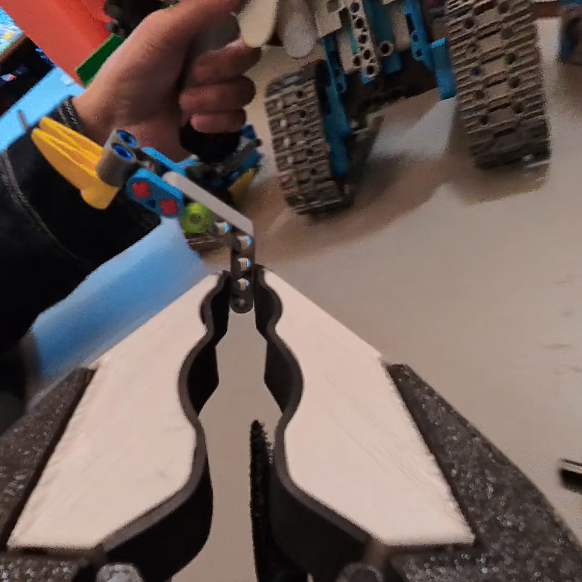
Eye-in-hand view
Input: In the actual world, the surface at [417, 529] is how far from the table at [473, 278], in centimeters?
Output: 20.7 cm.
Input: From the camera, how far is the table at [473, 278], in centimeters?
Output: 25.4 cm.
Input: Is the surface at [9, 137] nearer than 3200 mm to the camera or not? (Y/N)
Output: Y.
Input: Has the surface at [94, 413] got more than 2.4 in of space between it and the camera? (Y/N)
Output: Y.
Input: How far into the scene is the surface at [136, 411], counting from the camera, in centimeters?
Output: 8.0 cm.
